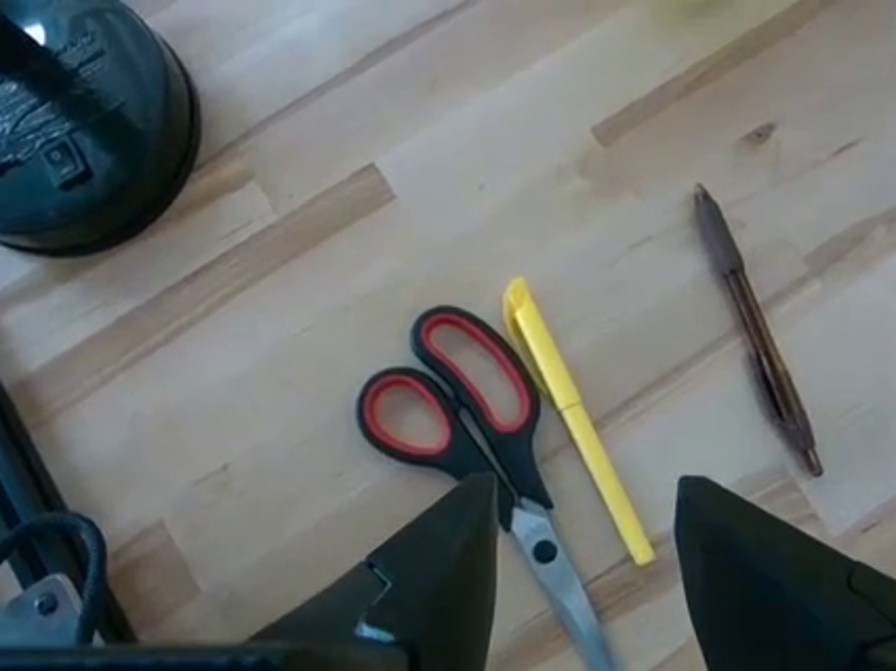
Q1. Would a leftward sideways sweep of the gripper, in the camera's view, be the direction that could clip the brown pen near [760, 333]?
[A] yes
[B] no
A1. [B] no

Q2. If a hand at the photo's centre reaches for the brown pen near [760, 333], does it go right or left?
[A] left
[B] right
A2. [B] right

Q3. Suppose the picture is rotated 270 degrees clockwise. Is the yellow pen near [596, 453] then in the bottom or top half?
[A] bottom
[B] top
A3. [B] top

Q4. Measuring x from the photo's centre, increasing to the left, is the yellow pen near [596, 453]'s horizontal error negative or positive?
[A] negative
[B] positive
A4. [A] negative

